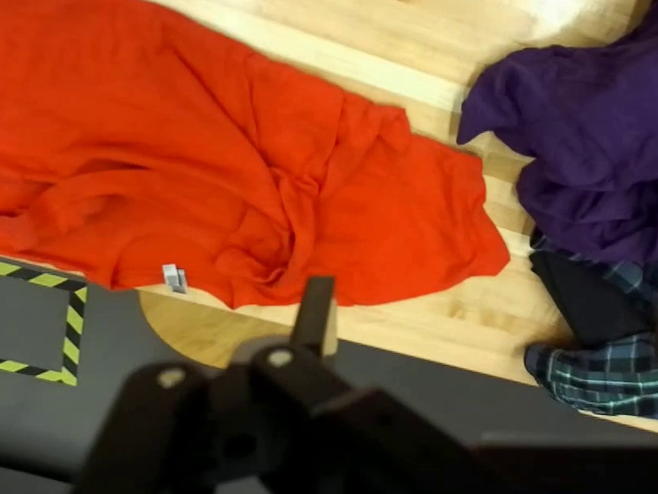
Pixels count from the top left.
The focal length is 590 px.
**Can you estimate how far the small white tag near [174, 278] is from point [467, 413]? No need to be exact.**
1476mm

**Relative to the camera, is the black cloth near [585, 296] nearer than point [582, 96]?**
No

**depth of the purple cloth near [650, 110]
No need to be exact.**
450mm

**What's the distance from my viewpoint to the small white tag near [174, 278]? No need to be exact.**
669mm

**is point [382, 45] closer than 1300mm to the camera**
Yes

